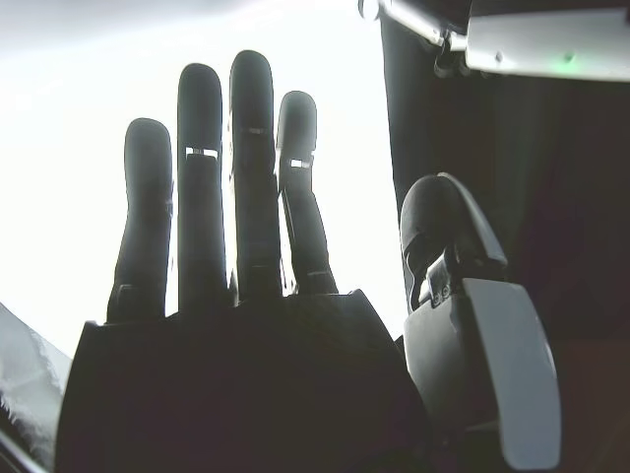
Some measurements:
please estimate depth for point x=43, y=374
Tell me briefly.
Roughly 371 millimetres.
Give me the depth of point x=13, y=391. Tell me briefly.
Depth: 341 millimetres.
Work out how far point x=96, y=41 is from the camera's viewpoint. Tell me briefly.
Maybe 250 millimetres.
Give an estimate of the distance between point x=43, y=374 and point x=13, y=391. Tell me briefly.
~34 millimetres
